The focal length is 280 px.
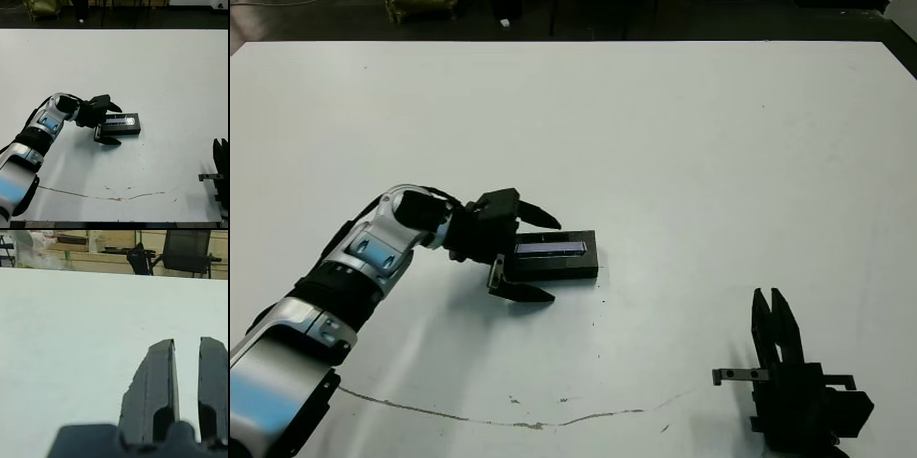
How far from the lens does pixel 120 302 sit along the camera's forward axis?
487mm

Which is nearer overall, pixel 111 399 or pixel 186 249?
pixel 111 399

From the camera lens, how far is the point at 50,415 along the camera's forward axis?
7.61 inches

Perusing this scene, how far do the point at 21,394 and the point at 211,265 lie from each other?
270.0cm

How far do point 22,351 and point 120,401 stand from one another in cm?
13.2

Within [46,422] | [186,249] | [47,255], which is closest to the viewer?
[46,422]

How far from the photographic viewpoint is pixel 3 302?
486mm

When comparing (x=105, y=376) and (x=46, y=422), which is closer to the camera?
(x=46, y=422)

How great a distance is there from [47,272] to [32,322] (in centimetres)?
41.0

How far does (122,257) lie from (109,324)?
2762mm

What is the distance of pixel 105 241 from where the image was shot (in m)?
3.079

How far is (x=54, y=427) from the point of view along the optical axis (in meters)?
0.180

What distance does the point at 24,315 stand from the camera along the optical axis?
1.368ft

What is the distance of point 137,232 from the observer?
2949 millimetres

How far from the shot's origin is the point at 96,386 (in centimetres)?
22.4

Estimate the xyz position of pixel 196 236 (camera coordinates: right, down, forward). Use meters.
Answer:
(0.730, -0.974, 2.505)

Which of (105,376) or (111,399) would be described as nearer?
(111,399)

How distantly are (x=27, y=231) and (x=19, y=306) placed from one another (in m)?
2.894

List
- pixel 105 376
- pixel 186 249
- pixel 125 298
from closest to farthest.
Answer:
pixel 105 376 → pixel 125 298 → pixel 186 249

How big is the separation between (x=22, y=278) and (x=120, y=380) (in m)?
0.521

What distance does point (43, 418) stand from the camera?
190 millimetres

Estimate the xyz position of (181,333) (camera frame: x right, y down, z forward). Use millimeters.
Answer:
(79, -14, 335)

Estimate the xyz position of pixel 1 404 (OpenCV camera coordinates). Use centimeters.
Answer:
(-7.1, 4.0, 20.9)
